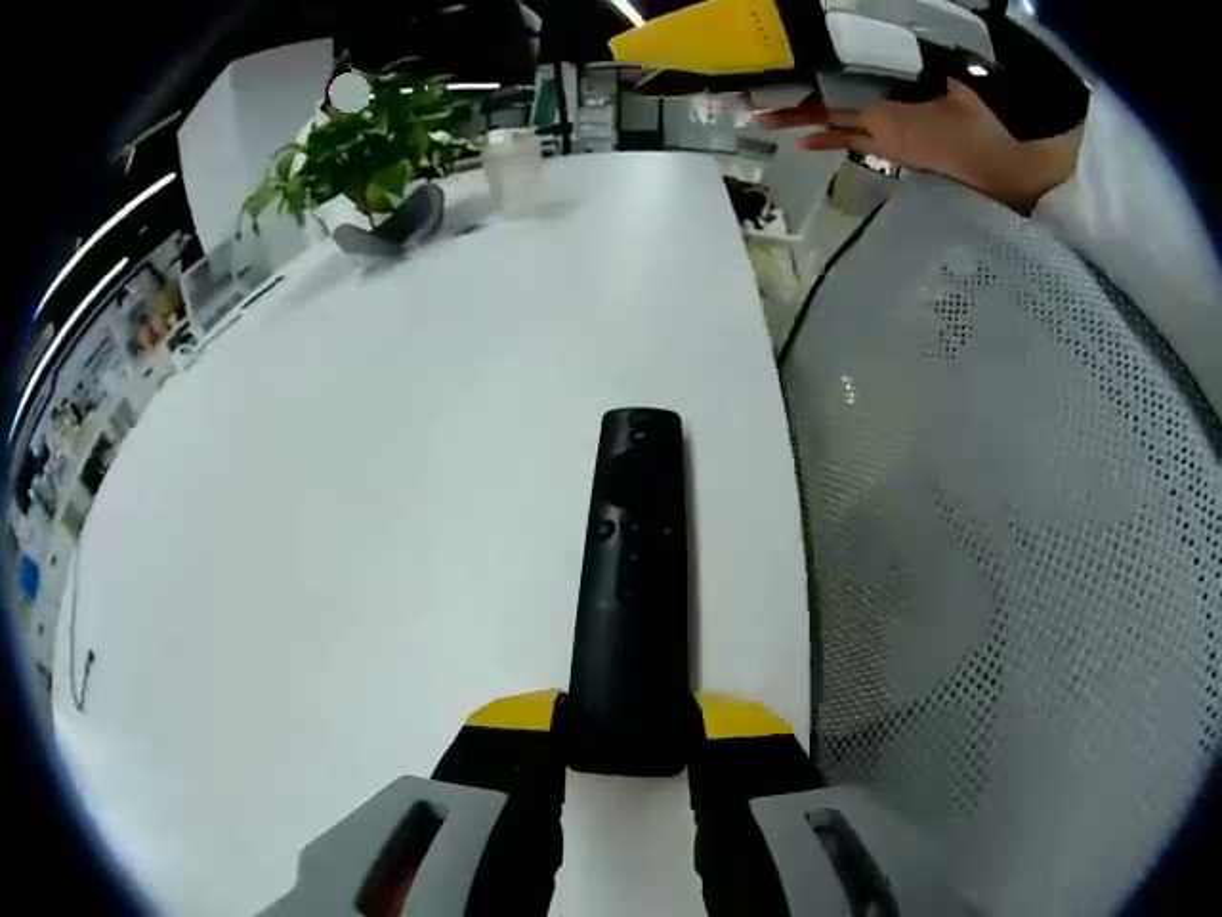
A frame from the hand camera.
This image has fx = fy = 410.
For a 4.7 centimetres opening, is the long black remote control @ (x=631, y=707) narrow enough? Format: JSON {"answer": true}
